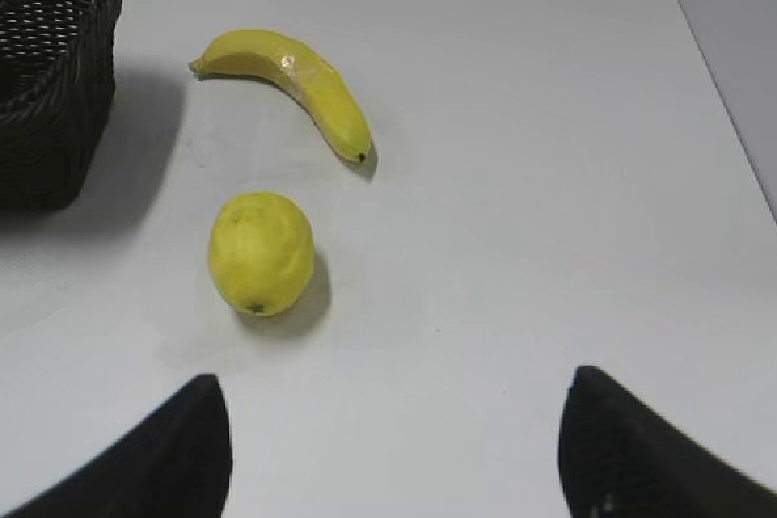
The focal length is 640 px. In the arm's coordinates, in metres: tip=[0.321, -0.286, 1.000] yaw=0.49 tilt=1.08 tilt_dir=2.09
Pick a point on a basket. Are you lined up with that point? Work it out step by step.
Basket: at (50, 81)
Going straight down, the gripper lands: below the image
Gap right in the image ≈ -0.204 m
Gap up in the image ≈ 0.278 m
Image right, in the arm's axes = (cos(yaw), sin(yaw)) = (cos(0.49), sin(0.49)) = (0.882, 0.471)
Image up, in the arm's axes = (-sin(yaw), cos(yaw)) = (-0.471, 0.882)
Move = gap right × image right + gap up × image up = -0.204 × (0.882, 0.471) + 0.278 × (-0.471, 0.882) = (-0.311, 0.149) m
Goal = tip + move = (0.321, -0.286) + (-0.311, 0.149) = (0.010, -0.137) m
Distance to move = √((-0.311)² + 0.149²) = 0.345 m
Lined up (within 0.02 m)? 0.345 ≥ 0.02, so no
